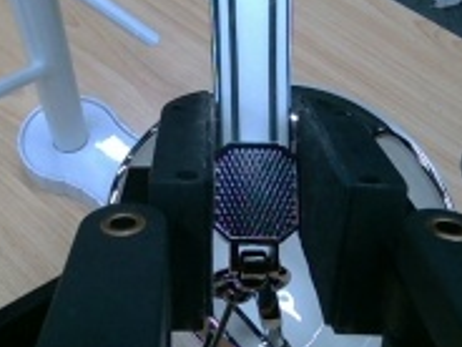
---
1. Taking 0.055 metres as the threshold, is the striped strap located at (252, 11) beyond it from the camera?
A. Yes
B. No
A
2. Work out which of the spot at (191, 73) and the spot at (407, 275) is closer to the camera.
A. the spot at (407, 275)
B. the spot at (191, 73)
A
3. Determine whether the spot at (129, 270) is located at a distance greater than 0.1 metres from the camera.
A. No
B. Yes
A
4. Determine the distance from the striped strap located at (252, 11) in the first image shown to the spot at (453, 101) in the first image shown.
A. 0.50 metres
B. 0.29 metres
B
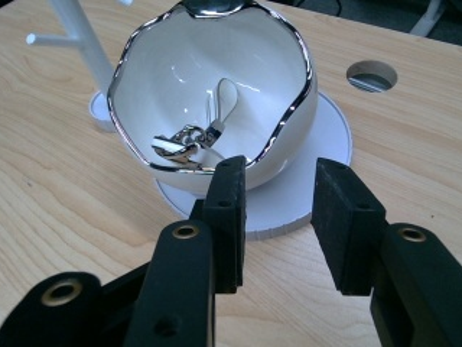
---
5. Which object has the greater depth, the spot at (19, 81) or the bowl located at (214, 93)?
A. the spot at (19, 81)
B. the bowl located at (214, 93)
A
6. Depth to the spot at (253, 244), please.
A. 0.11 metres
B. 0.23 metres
B
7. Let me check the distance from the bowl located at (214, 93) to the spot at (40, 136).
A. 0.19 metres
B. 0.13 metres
A
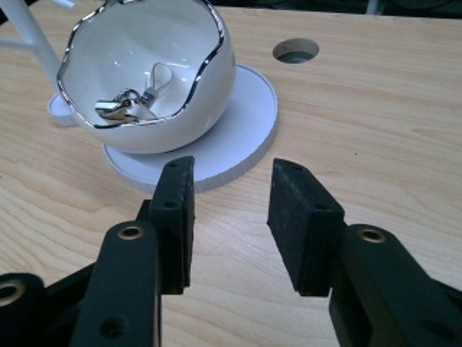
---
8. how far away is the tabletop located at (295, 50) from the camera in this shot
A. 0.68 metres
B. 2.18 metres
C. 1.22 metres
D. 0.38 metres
D
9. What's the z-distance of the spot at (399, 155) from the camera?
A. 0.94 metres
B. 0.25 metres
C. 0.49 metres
B
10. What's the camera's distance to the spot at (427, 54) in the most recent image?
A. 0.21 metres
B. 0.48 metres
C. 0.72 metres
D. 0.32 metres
D
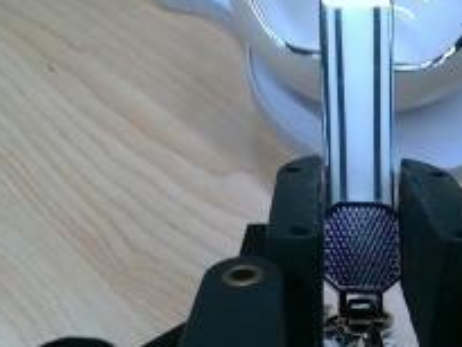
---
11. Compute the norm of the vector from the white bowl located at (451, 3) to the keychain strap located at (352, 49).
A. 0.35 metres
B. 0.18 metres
B
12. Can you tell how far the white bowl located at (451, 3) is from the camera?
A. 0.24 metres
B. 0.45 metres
A
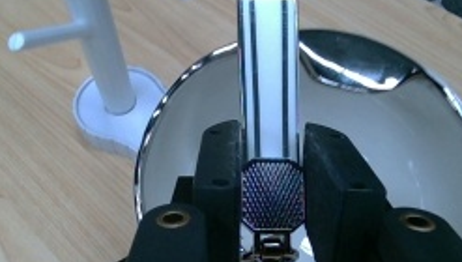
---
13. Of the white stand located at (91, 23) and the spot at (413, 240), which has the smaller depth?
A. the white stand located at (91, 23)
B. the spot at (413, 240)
B
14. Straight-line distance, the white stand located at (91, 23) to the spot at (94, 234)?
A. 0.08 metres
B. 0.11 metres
B
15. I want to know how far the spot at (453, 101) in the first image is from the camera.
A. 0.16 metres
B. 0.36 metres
B
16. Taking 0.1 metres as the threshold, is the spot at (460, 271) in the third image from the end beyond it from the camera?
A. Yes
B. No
A
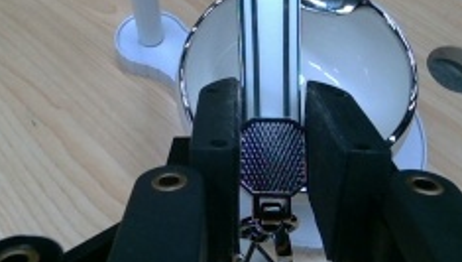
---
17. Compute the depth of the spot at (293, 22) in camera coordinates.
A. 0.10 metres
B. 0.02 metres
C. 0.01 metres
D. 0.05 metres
A
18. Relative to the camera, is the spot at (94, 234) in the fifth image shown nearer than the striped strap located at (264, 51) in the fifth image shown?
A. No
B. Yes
A
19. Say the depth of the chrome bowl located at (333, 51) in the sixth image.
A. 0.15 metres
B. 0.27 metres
B
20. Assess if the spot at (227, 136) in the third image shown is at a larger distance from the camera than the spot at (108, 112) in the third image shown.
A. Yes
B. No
A
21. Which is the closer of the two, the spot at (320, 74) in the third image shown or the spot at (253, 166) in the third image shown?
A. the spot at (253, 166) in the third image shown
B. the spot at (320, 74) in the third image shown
A
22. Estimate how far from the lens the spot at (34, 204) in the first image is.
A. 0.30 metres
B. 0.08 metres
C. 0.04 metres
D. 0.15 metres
A
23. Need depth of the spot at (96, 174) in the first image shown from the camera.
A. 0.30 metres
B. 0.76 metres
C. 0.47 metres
A
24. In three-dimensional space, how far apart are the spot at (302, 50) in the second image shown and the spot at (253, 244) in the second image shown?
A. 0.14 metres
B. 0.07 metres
A
